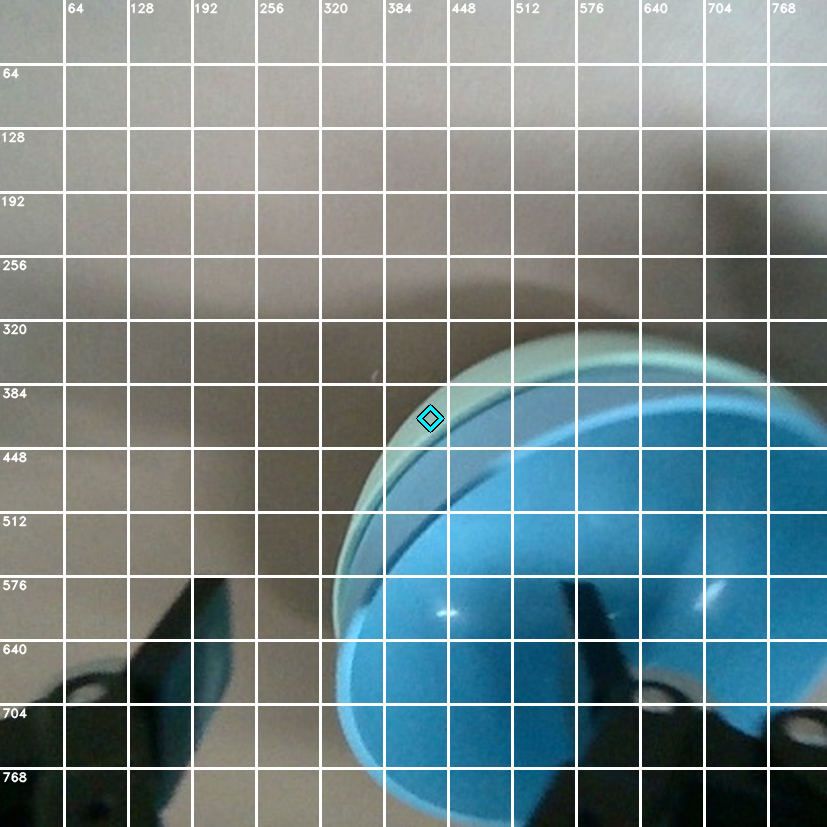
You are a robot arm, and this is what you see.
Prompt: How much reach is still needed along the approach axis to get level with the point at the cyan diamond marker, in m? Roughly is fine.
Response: around 0.03 m

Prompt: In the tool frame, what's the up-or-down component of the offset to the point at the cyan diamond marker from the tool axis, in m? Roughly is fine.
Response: up: 0.04 m

